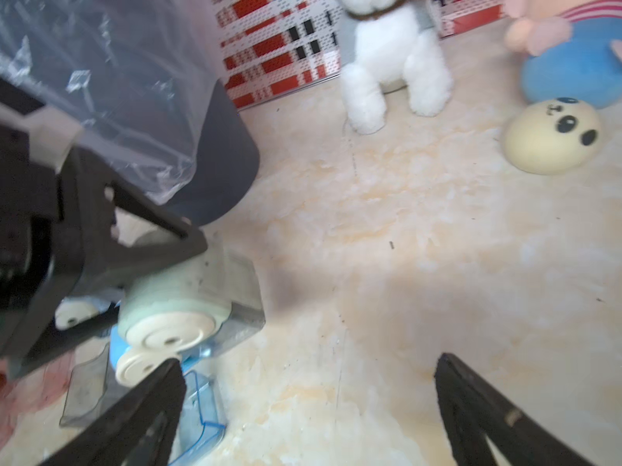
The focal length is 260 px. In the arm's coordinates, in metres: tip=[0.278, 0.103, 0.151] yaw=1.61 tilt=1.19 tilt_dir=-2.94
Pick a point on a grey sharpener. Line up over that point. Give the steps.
Grey sharpener: at (182, 282)
Going straight down, the gripper lands at: (377, 421)
Gap right in the picture ≈ -0.079 m
Gap up in the picture ≈ 0.051 m
Picture right, in the arm's axes = (cos(yaw), sin(yaw)) = (cos(1.61), sin(1.61)) = (-0.039, 0.999)
Picture up, in the arm's axes = (-sin(yaw), cos(yaw)) = (-0.999, -0.039)
Move = gap right * picture right + gap up * picture up = -0.079 * (-0.039, 0.999) + 0.051 * (-0.999, -0.039) = (-0.048, -0.081) m
Target = tip + move = (0.278, 0.103) + (-0.048, -0.081) = (0.230, 0.022) m
Distance to move = sqrt((-0.048)^2 + (-0.081)^2) = 0.094 m
Already lined up (within 0.02 m)? 0.094 >= 0.02, so no
